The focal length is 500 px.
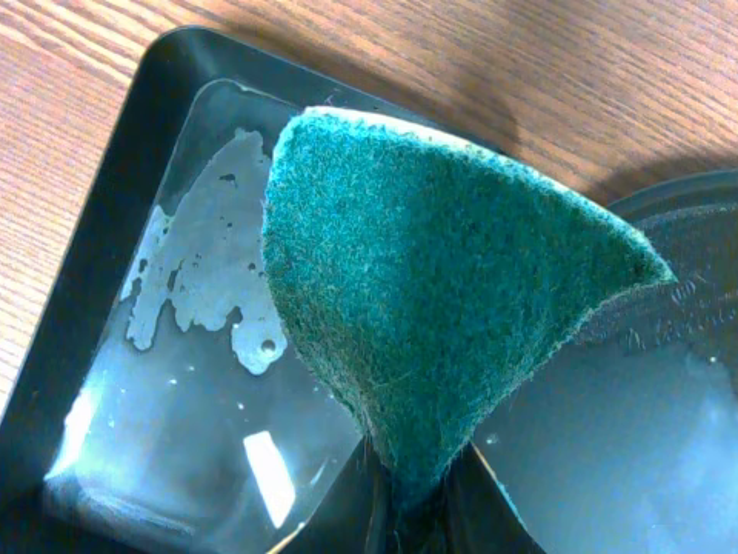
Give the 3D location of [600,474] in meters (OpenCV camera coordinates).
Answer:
(0.128, 0.109, 0.264)

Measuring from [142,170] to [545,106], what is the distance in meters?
0.214

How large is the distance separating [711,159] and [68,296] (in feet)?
1.122

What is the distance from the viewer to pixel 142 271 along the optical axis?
0.275 m

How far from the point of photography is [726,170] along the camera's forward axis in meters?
0.260

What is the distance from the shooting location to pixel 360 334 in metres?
0.076

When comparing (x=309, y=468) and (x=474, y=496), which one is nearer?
(x=474, y=496)

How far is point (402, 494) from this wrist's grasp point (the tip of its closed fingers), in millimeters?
21

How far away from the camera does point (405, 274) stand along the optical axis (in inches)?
2.87

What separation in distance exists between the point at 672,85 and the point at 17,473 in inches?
15.70

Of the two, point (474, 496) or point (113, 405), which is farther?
point (113, 405)

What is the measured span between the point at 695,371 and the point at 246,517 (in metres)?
0.259

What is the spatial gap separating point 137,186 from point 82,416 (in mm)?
125

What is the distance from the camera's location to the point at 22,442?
253 millimetres

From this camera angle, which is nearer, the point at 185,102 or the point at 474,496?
the point at 474,496

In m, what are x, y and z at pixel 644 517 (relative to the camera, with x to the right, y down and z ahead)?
(0.154, 0.134, 0.263)

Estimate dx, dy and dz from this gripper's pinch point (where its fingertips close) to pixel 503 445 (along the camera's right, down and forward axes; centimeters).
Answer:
(6.6, 5.8, 17.1)

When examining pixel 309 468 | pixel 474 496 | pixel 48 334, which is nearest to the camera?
pixel 474 496

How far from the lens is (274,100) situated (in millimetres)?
272

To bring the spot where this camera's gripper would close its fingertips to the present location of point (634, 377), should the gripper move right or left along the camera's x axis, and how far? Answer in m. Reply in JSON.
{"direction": "right", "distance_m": 0.139}

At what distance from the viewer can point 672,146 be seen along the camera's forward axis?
0.266m

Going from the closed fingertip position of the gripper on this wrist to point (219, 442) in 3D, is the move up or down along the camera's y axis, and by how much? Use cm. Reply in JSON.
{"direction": "down", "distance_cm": 5.5}

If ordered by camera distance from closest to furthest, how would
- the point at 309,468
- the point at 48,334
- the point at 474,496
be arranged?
the point at 474,496
the point at 48,334
the point at 309,468

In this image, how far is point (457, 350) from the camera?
72 mm

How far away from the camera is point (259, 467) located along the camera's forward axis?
27.4 cm

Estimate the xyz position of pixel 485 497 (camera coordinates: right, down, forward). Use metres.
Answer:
(0.016, 0.029, 0.065)

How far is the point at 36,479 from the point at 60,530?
30 mm
